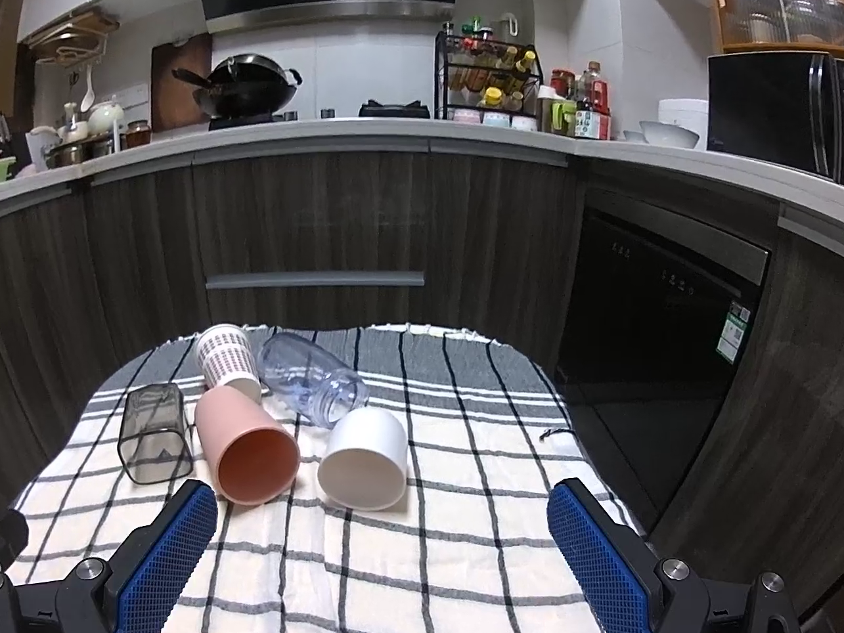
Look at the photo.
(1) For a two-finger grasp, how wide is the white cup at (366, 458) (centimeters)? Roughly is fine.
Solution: It measures about 7 cm.
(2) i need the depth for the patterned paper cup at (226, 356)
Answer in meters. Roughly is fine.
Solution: 0.42 m from the camera.
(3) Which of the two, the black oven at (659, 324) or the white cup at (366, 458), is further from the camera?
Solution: The farther one is the black oven.
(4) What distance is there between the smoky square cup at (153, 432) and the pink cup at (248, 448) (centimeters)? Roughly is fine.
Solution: My estimate is 9 cm.
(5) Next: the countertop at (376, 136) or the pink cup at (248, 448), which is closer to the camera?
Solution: The pink cup is closer to the camera.
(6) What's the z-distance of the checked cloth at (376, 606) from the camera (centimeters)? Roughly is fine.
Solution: It's 24 cm away.
